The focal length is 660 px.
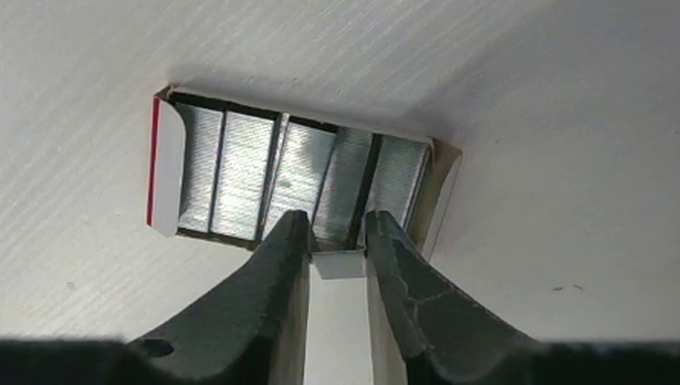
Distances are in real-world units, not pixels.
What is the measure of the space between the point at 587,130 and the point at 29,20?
0.463 feet

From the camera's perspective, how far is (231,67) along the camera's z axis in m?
0.16

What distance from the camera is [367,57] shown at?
158 millimetres

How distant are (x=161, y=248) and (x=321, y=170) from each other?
0.06 metres

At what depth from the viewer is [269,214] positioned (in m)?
0.17

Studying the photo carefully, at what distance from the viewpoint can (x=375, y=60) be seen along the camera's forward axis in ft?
0.52

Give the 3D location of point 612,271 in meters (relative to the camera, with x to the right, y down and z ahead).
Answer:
(0.075, 0.022, 0.184)

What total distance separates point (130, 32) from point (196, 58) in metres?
0.02

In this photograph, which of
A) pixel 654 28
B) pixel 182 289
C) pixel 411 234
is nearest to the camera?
pixel 654 28

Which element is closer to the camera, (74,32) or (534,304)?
(74,32)

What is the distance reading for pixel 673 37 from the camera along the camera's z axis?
0.493 feet

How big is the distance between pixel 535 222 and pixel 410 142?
0.04 m

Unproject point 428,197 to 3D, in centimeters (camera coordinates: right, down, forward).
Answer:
(2.3, 0.1, 16.9)

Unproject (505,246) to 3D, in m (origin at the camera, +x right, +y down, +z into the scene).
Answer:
(0.045, 0.015, 0.183)

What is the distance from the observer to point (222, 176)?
0.554 ft

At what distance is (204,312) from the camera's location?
9.0 centimetres

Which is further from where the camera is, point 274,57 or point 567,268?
point 567,268

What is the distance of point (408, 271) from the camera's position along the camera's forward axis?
0.10 metres

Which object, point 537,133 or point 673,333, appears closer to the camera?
point 537,133

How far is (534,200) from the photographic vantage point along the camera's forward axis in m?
0.17

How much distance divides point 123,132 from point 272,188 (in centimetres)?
4.3

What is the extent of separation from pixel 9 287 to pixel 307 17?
12.8cm

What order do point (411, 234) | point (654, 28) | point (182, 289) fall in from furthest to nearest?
point (182, 289), point (411, 234), point (654, 28)
